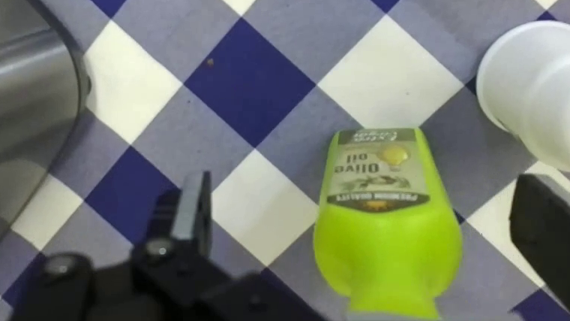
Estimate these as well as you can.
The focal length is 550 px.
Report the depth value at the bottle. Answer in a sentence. The picture puts the bottle at a depth of 6.0 inches.
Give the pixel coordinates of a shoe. I don't see a shoe.
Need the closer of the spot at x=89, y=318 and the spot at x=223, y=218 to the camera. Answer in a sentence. Between the spot at x=89, y=318 and the spot at x=223, y=218, the one closer to the camera is the spot at x=89, y=318.
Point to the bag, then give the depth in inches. I can't see the bag here.
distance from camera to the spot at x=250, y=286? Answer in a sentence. From the lens, the spot at x=250, y=286 is about 3.8 inches away.
